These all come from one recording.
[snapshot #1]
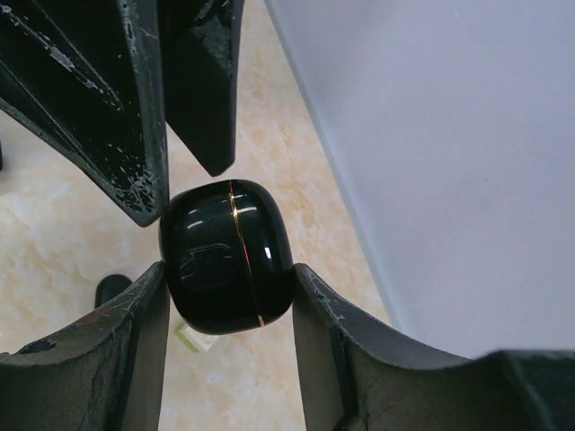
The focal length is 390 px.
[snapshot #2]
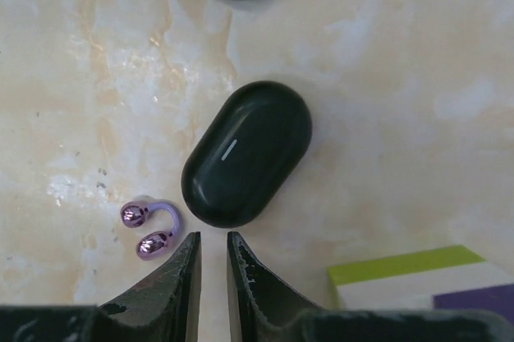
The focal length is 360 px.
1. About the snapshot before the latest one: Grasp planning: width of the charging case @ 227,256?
4.3 centimeters.
